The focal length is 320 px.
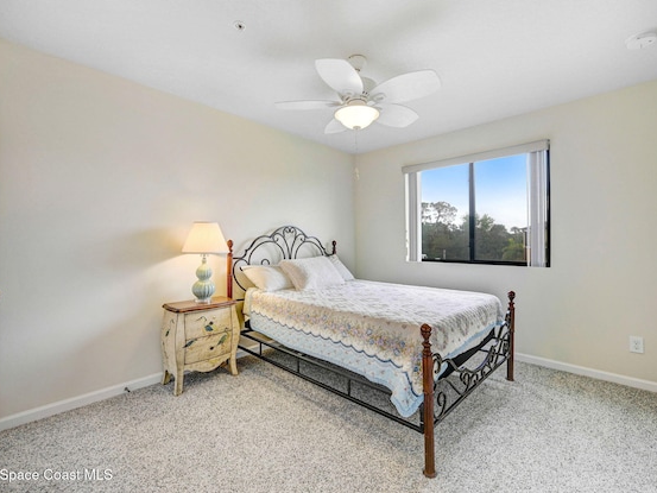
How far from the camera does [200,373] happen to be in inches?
118

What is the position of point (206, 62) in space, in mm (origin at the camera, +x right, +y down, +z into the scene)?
(-898, -1352, 2382)

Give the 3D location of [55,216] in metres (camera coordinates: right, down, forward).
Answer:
(-1.95, -0.21, 2.33)

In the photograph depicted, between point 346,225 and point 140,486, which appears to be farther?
point 346,225

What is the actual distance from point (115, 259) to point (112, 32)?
1.60 meters

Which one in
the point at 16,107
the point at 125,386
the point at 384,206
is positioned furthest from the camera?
the point at 384,206

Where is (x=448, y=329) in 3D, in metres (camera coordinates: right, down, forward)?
(0.77, 0.53, 2.08)

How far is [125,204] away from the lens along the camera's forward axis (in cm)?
265

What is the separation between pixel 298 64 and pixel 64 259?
7.27ft

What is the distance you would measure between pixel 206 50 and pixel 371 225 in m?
2.97

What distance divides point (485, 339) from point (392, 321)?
1.09m

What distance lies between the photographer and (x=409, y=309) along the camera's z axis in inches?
92.5

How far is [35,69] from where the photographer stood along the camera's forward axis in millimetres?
2257

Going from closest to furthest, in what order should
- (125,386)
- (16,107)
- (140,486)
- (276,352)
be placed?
(140,486) < (16,107) < (125,386) < (276,352)

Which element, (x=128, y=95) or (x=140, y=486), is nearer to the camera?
(x=140, y=486)

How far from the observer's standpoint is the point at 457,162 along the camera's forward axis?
366 cm

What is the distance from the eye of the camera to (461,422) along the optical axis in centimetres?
219

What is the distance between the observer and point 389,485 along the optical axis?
1.65 metres

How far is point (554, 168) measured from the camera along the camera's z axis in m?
3.06

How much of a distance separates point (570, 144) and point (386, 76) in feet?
6.15

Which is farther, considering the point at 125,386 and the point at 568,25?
the point at 125,386

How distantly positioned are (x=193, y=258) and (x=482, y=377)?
8.71ft

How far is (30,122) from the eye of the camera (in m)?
2.24
